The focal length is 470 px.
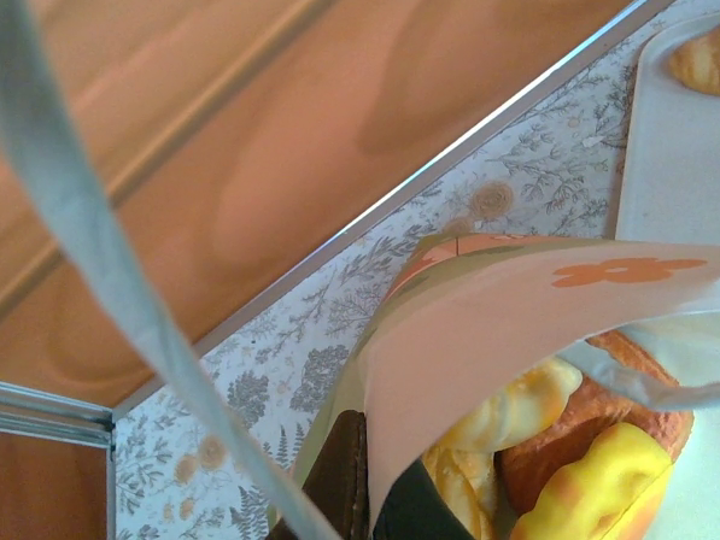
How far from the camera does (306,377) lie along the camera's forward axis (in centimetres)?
44.1

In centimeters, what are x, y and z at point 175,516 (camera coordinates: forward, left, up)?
(45.3, 18.0, -24.0)

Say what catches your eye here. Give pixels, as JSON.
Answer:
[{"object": "paper bag", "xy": [514, 333]}]

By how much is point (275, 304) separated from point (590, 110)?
35.3cm

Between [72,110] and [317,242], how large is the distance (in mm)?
261

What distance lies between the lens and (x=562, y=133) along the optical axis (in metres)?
0.407

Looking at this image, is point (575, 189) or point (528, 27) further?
point (528, 27)

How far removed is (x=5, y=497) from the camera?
492 mm

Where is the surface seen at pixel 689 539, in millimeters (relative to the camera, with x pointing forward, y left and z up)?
(248, -175, -143)

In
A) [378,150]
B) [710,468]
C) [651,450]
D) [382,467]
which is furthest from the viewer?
[378,150]

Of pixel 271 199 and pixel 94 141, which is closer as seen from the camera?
pixel 94 141

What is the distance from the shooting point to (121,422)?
563mm

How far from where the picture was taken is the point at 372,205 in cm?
50.4

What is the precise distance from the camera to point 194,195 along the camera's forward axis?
1.453 feet

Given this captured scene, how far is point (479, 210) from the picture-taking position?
0.419 meters

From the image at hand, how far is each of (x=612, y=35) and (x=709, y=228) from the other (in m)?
0.224

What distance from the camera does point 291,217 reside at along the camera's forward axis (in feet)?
1.632

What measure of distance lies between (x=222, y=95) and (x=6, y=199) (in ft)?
0.646
